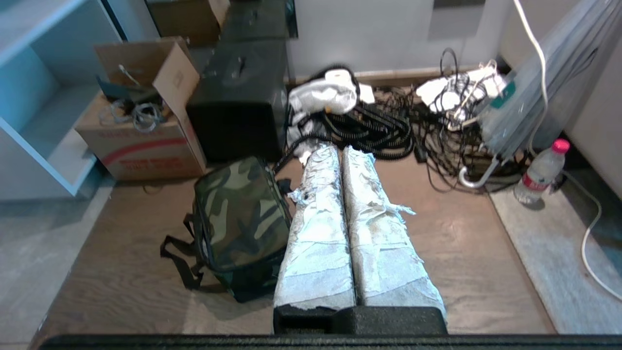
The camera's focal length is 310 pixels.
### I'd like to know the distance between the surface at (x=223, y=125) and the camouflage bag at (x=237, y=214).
It's about 32.0 centimeters.

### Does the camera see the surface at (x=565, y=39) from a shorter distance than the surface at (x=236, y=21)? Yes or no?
yes

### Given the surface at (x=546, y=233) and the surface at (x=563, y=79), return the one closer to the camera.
The surface at (x=563, y=79) is the nearer one.

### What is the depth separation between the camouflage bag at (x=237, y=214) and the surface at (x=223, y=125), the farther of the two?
Looks like 20.1 centimeters.

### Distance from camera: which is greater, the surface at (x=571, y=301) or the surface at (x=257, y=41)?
I'd go with the surface at (x=257, y=41).

